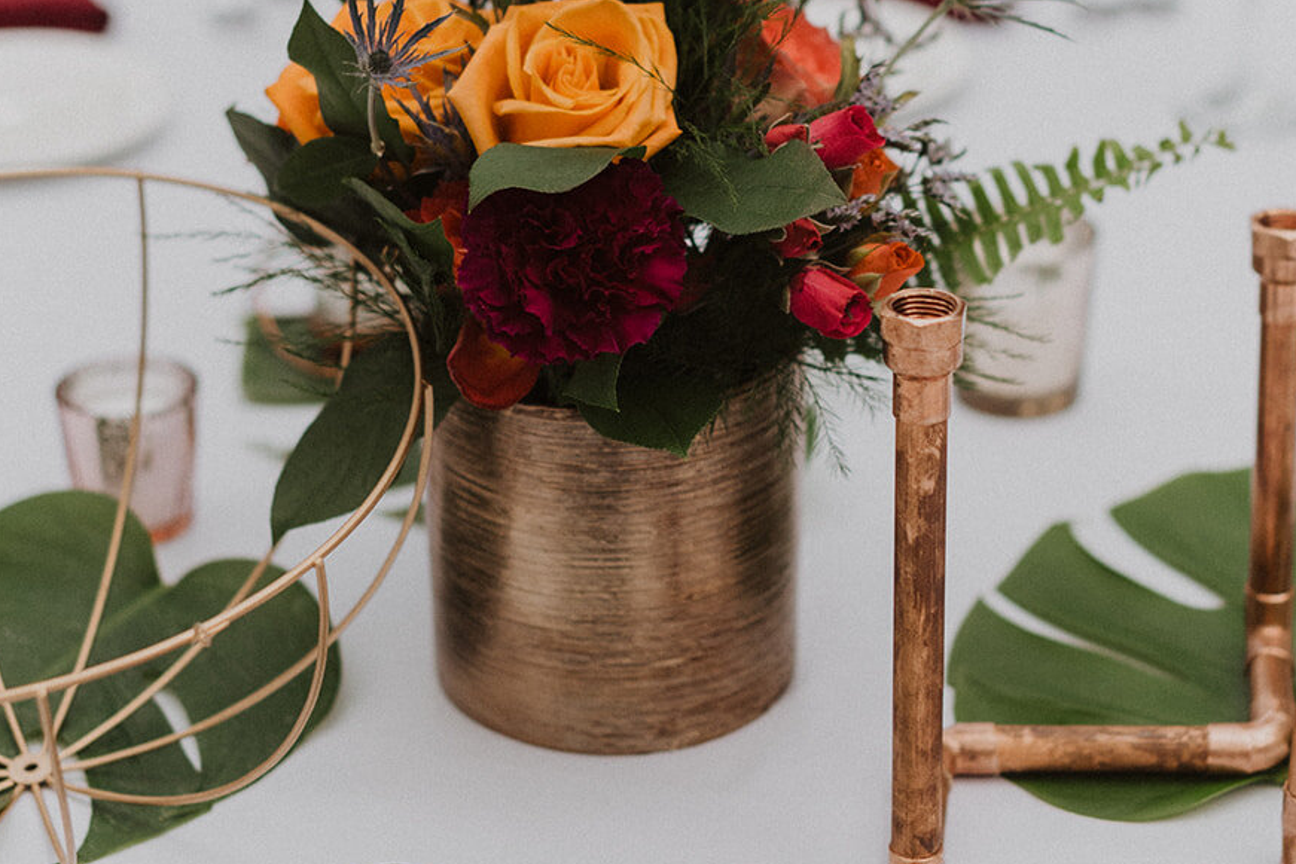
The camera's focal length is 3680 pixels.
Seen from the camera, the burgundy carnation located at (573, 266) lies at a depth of 1.077 meters.
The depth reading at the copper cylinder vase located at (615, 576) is 1.167 meters.
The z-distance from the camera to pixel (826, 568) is 1.328 meters.
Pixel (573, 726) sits 1.199 meters from the camera.
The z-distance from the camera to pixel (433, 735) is 1.221 meters.
